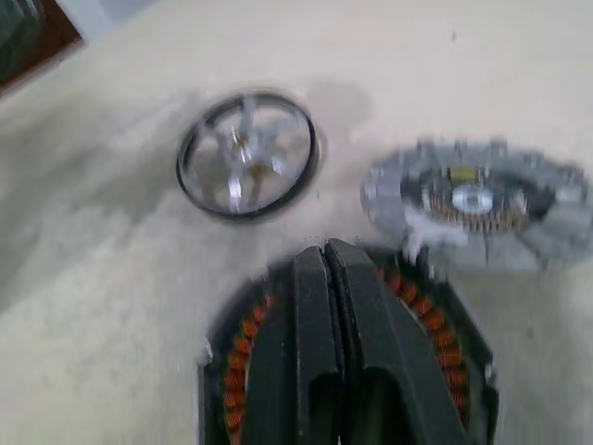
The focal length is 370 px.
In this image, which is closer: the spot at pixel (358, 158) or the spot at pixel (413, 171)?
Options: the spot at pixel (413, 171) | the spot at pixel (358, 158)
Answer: the spot at pixel (413, 171)
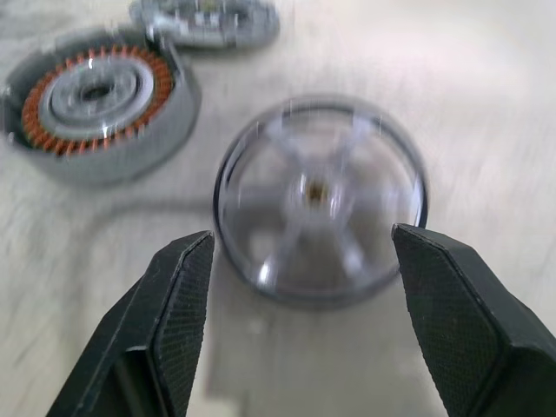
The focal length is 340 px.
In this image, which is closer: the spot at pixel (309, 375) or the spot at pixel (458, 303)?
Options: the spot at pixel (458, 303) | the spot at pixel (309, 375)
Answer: the spot at pixel (458, 303)
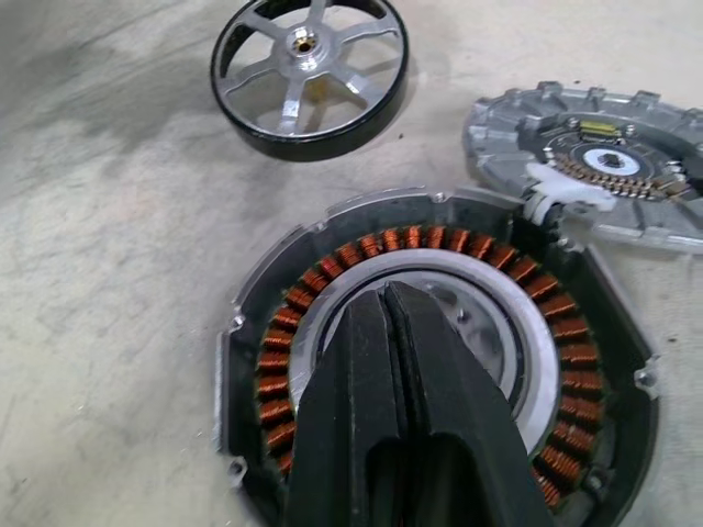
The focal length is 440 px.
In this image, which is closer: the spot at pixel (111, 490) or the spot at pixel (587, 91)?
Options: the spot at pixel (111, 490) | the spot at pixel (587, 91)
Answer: the spot at pixel (111, 490)
